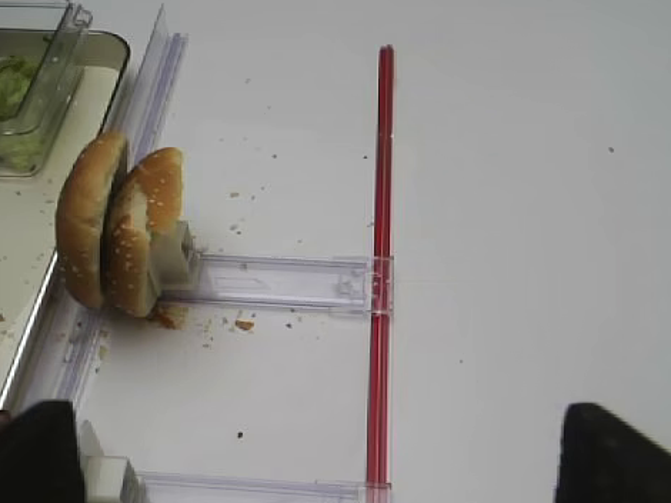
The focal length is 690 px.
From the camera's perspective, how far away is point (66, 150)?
1.492 feet

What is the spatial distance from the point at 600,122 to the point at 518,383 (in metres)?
0.213

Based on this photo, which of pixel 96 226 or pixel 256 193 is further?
pixel 256 193

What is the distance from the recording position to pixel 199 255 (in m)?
0.403

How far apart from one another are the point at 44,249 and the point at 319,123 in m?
0.194

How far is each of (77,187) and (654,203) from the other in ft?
1.098

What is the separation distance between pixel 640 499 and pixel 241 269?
1.065 ft

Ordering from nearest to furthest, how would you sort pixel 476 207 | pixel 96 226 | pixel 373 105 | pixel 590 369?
pixel 96 226, pixel 590 369, pixel 476 207, pixel 373 105

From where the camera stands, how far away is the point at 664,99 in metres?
0.493

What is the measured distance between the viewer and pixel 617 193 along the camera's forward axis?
44.0 centimetres

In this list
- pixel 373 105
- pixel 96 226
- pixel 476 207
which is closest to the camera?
pixel 96 226

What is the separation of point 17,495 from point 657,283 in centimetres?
37.8

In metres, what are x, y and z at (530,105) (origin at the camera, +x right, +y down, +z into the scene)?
(0.135, -0.101, 0.489)

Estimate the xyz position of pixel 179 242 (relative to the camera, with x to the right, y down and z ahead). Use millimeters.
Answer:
(-79, -5, 350)

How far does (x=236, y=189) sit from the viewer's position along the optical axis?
1.437ft

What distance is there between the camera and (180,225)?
0.350 m

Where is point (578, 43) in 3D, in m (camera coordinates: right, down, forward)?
(0.181, -0.155, 0.530)

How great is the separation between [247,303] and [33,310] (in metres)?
0.110

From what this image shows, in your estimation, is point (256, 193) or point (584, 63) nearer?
point (256, 193)

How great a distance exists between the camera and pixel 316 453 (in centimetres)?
33.7

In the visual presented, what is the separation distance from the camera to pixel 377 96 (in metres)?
0.493

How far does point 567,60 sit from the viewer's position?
518mm

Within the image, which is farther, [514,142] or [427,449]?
[514,142]
